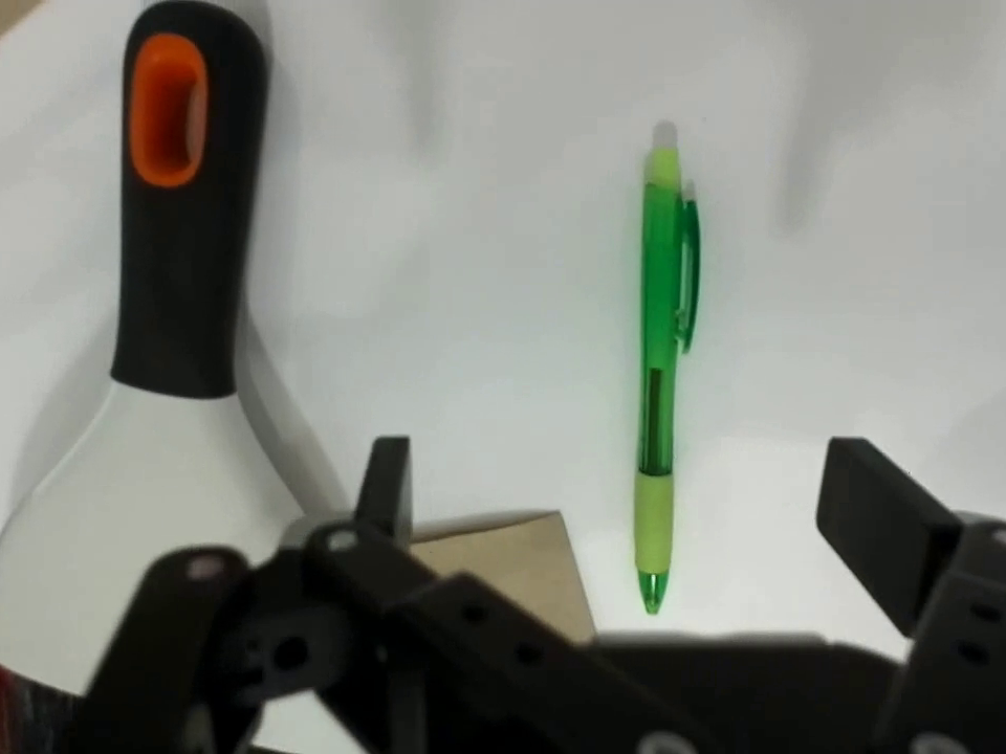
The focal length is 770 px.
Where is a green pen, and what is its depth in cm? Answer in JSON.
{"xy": [658, 314], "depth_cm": 21.1}
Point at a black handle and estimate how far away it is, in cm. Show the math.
Pixel: (186, 211)
Edges: (121, 196), (254, 201)
Size in the image = sqrt((254 - 121)**2 + (201 - 196)**2) = 133 px
Physical size ~ 3.7 cm
Distance = focal length * physical size / size in the image = 770 * 3.7 / 133 = 21.4 cm
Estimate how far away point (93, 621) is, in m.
0.28
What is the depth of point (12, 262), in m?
0.25
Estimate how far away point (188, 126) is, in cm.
21.4
